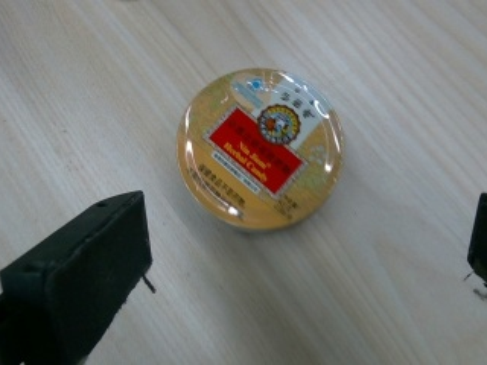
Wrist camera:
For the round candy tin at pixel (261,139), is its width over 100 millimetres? No
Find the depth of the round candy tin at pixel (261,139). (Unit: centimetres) It's roughly 13.8 centimetres from the lens.
